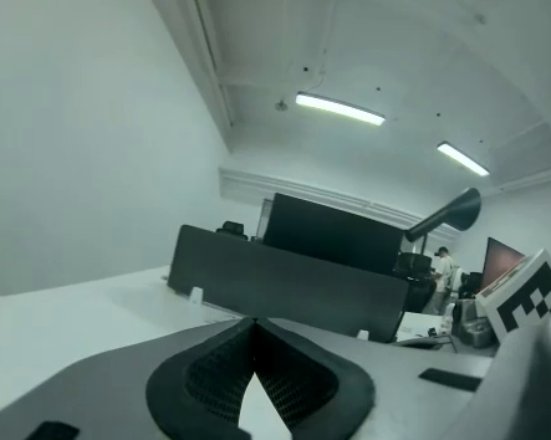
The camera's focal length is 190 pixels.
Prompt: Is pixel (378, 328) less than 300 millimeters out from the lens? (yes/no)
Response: no

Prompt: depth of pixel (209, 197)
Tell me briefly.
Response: Looks like 3060 millimeters.

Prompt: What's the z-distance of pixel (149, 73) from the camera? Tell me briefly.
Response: Approximately 1088 millimeters.

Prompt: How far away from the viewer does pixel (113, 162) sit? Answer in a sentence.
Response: That's 1005 millimeters.

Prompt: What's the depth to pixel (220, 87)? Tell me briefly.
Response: 2748 millimeters, roughly.

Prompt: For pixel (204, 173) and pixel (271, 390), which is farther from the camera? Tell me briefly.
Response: Looks like pixel (204, 173).

